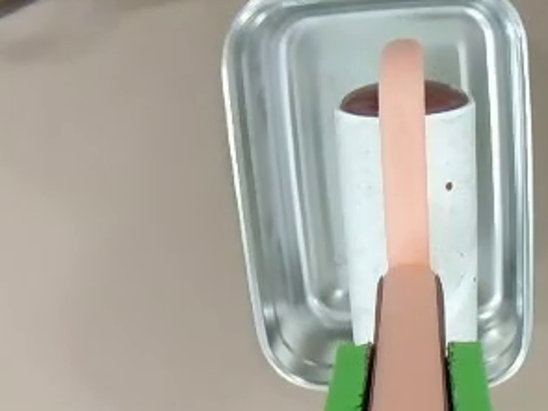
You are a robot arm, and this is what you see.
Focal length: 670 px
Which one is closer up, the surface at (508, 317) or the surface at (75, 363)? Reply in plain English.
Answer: The surface at (508, 317) sits closer.
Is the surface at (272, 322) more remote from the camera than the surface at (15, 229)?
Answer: No
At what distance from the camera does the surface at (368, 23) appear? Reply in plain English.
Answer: Depth: 12.3 inches.
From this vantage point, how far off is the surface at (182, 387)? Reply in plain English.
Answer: 16.2 inches from the camera.
